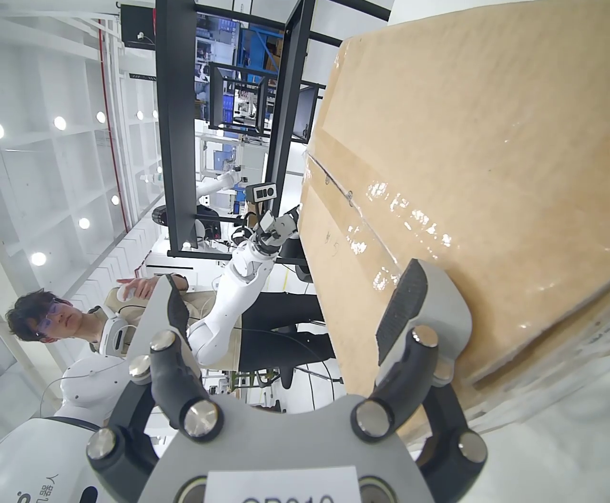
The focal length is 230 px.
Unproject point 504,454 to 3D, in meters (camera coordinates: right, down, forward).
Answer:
(0.193, 0.189, 0.190)

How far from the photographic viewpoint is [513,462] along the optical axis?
181mm

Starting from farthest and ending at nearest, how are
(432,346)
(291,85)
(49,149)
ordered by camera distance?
1. (49,149)
2. (291,85)
3. (432,346)

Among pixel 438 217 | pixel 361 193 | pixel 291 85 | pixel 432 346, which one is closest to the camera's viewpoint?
pixel 432 346

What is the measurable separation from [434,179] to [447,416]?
92 millimetres

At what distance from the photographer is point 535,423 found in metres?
0.171

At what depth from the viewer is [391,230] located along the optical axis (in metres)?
0.129

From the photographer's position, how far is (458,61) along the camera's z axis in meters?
0.094

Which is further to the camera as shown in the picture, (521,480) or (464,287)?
(521,480)

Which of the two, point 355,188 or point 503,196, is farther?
point 355,188

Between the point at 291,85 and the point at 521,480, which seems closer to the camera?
the point at 521,480

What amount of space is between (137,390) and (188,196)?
0.894m

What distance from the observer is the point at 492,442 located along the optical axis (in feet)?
0.664

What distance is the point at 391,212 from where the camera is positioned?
13.0 cm

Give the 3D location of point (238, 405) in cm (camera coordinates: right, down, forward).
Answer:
(-1.6, 4.2, 6.1)

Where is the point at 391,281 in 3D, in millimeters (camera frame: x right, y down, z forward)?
(52, 18, 126)

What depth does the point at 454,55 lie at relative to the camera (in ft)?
0.315

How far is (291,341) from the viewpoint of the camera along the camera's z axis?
86.3 cm

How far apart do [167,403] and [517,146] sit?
0.134m

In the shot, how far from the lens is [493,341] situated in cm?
7.3

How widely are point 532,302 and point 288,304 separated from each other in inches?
34.10

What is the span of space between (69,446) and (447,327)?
1.709 ft

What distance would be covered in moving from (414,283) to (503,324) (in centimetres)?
3.0
